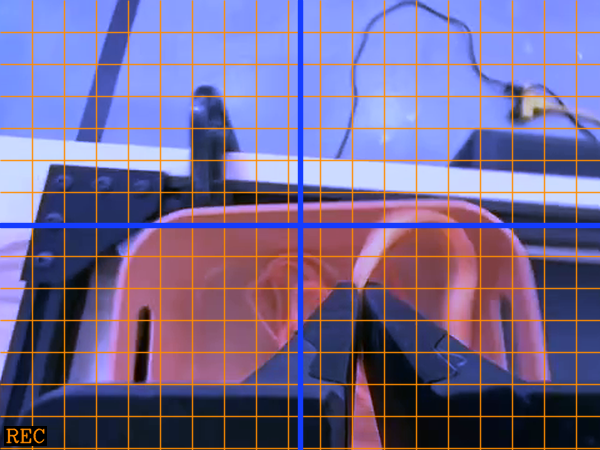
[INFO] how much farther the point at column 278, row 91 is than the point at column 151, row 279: 40 in
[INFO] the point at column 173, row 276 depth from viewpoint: 7 in
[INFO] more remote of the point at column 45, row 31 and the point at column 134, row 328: the point at column 45, row 31
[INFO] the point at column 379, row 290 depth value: 4 in
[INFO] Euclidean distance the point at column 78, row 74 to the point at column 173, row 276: 52 in
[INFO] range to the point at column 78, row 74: 49 in
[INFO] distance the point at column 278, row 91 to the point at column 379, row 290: 46 in
